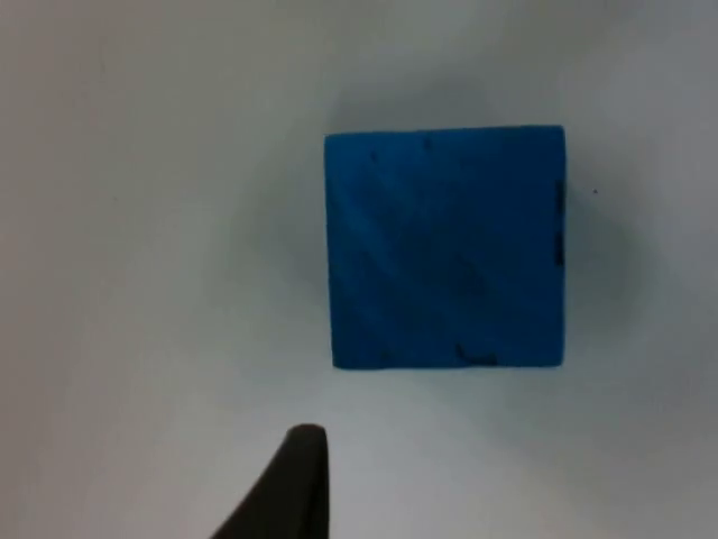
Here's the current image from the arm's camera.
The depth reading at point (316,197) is 192mm.
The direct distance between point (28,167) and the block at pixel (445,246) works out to 122mm.
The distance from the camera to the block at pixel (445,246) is 145mm.
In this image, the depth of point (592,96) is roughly 189mm.
